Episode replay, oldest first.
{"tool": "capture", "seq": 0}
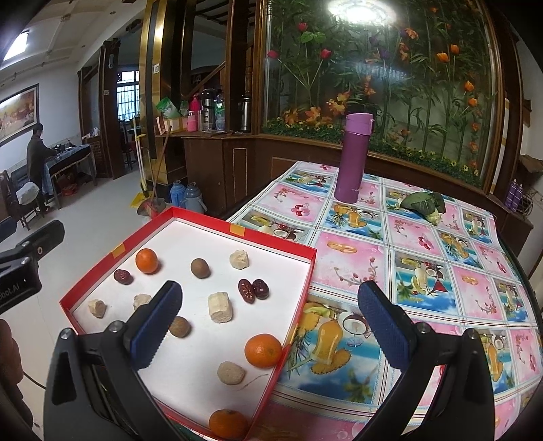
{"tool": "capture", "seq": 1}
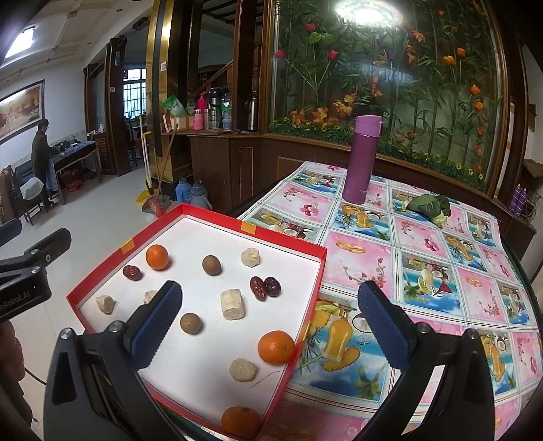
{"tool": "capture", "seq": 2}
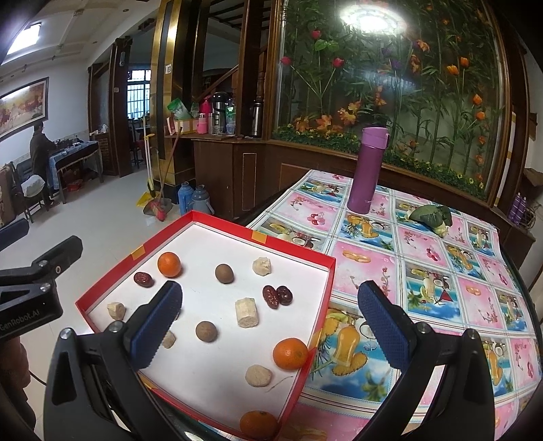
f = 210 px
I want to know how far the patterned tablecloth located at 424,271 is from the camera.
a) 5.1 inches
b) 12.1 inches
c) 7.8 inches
b) 12.1 inches
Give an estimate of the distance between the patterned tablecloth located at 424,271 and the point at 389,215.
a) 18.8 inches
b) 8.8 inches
b) 8.8 inches
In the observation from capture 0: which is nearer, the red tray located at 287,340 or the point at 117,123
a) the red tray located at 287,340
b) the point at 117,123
a) the red tray located at 287,340
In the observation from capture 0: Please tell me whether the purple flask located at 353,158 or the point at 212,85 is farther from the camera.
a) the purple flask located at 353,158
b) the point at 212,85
b) the point at 212,85
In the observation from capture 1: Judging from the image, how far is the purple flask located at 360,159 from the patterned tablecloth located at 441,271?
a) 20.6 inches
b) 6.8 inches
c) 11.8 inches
c) 11.8 inches
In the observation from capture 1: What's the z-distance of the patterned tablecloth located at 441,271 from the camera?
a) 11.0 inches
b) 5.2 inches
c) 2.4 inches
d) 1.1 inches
a) 11.0 inches
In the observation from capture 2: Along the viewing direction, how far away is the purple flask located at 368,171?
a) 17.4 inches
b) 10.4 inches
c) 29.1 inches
a) 17.4 inches
